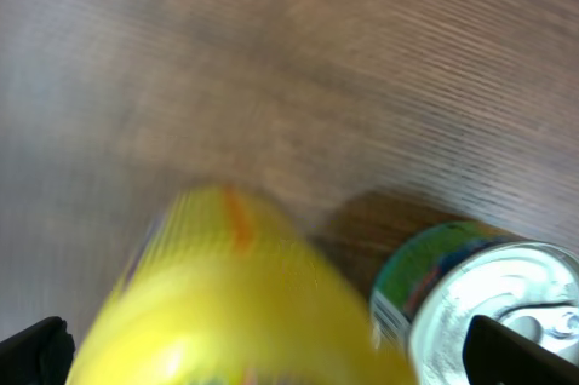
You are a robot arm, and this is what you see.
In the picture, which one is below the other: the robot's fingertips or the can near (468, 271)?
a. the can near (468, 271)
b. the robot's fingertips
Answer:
b
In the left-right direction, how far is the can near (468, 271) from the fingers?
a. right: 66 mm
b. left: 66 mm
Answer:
a
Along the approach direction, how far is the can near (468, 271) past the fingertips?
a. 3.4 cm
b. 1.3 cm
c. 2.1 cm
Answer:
a
